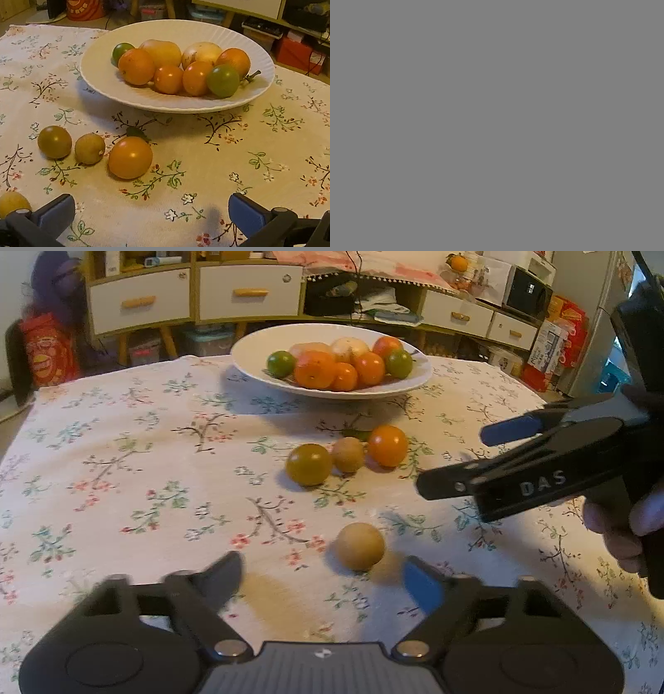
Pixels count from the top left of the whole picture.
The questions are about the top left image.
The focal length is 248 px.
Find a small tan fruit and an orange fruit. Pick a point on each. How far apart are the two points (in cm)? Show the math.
Small tan fruit: pixel (89, 148), depth ≈ 19.5 cm
Orange fruit: pixel (130, 157), depth ≈ 18.5 cm
Offset across the image ≈ 3.4 cm
Depth offset = 19.5 - 18.5 = 1.0 cm
Total distance = √(offset across the image² + depth offset²) = √(3.4² + 1.0²) = 3.5 cm
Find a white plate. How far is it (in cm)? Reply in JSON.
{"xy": [259, 59], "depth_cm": 25.3}
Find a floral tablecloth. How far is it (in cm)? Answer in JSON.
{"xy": [320, 165], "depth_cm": 20.2}
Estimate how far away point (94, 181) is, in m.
0.194
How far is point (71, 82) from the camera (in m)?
0.279
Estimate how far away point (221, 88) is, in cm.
20.7
